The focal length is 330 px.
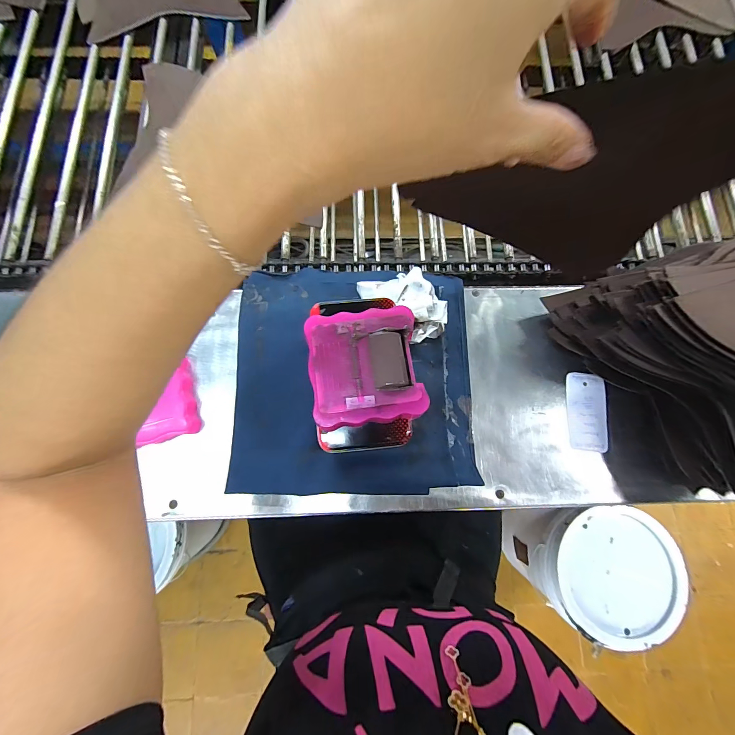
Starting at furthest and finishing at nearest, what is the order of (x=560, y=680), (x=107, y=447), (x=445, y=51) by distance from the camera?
(x=560, y=680), (x=107, y=447), (x=445, y=51)

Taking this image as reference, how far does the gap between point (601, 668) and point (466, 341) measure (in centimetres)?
127.1

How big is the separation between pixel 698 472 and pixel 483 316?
332 millimetres

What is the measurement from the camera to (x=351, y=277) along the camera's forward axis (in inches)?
18.53

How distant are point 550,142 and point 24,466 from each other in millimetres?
261

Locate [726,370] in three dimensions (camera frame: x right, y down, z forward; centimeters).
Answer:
(36.6, 0.3, 33.6)

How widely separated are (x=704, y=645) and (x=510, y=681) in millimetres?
1486

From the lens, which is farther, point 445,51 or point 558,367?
point 558,367

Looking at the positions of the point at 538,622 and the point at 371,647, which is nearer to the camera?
the point at 371,647

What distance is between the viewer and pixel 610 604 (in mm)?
746

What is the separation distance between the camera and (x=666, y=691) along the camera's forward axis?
101.4 cm

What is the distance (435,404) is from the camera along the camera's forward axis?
0.433 meters

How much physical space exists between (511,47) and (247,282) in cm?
39.7

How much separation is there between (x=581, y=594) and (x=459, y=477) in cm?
63.3

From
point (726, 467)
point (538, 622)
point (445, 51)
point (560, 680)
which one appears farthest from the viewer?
point (538, 622)

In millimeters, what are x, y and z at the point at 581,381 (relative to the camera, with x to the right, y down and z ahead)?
(293, 20, 450)

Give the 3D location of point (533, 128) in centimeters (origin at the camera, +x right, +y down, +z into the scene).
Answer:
(6.1, -8.8, 12.1)

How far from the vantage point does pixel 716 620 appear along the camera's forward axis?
109.1 cm

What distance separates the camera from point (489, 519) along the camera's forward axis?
1.896 ft

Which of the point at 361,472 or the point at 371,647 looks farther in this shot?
the point at 361,472

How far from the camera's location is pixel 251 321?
0.432 m

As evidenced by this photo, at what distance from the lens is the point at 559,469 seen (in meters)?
0.425

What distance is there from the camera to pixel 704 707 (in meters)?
1.009
